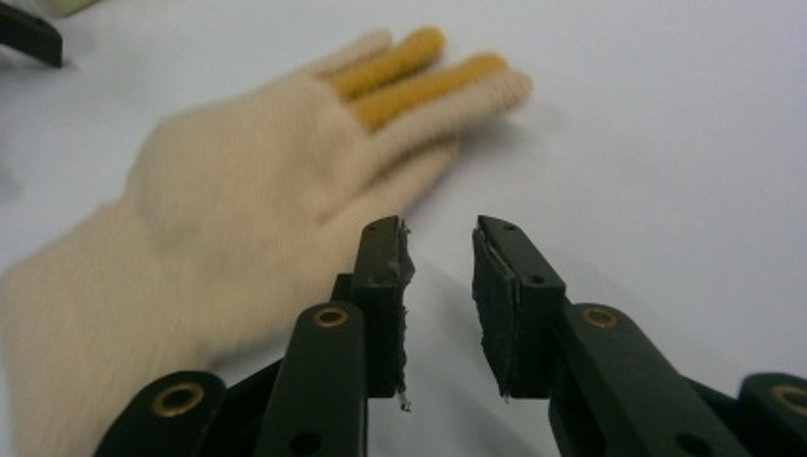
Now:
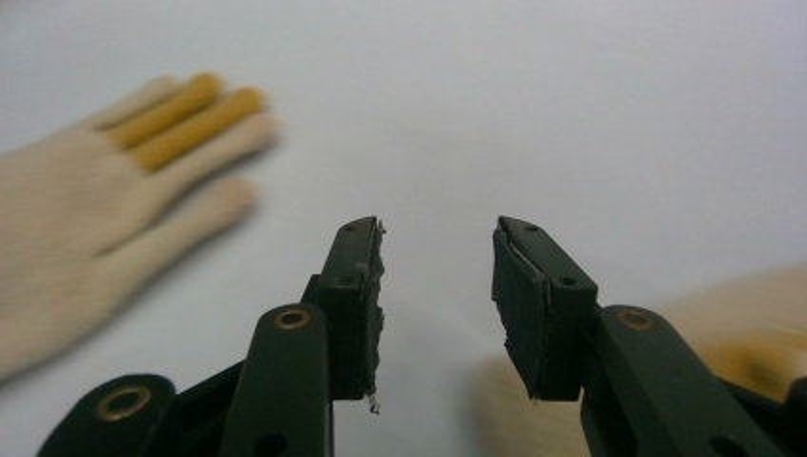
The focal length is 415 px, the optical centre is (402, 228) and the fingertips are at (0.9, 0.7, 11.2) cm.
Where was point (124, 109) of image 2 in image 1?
[344, 57]
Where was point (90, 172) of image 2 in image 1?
[312, 121]
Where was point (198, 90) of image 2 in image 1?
[424, 43]
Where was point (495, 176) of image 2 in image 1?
out of view
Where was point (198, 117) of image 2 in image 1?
[430, 72]
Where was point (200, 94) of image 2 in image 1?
[426, 48]
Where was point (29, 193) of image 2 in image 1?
[248, 138]
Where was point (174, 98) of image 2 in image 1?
[396, 49]
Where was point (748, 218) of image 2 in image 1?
out of view
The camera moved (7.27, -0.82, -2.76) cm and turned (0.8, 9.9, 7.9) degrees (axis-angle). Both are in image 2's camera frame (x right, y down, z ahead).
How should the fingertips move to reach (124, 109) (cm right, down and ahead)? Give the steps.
In image 1: (344, 57)
Lens distortion: small
Without the rotation = (344, 57) rotated by (-0.8, -9.9, -7.9) degrees = (245, 71)
Shift in x = 245 - 124 = 121 px
Pixels from centre = 245 - 402 = -157 px
Depth = (focal length · move right - pixels from centre · move ahead) / shift = (415 · 7.27 - (-157) · (-2.76)) / 121 = (3017.05 - 433.32) / 121 = 2583.73 / 121 = 21.4 cm
Right of the camera ≈ -14.5 cm
Down from the camera ≈ -6.2 cm
Offset = (right, down, depth) - fingertips = (-14.5, -6.2, 21.4) - (0.9, 0.7, 11.2) = (-15.4, -6.9, 10.2) cm
Would the fingertips close on that exact spot? no
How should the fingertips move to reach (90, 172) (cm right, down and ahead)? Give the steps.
In image 1: (312, 121)
Lens distortion: small
Without the rotation = (312, 121) rotated by (-0.8, -9.9, -7.9) degrees = (219, 140)
Shift in x = 219 - 90 = 129 px
Pixels from centre = 219 - 402 = -183 px
Depth = (focal length · move right - pixels from centre · move ahead) / shift = (415 · 7.27 - (-183) · (-2.76)) / 129 = (3017.05 - 505.08) / 129 = 2511.97 / 129 = 19.5 cm
Right of the camera = (x - centre x) · depth / focal length = (90 - 402) · 19.5 / 415 = -14.7 cm
Down from the camera = (y - centre y) · depth / focal length = (172 - 228) · 19.5 / 415 = -2.6 cm
Offset = (right, down, depth) - fingertips = (-14.7, -2.6, 19.5) - (0.9, 0.7, 11.2) = (-15.6, -3.3, 8.3) cm
Would the fingertips close on that exact spot? no
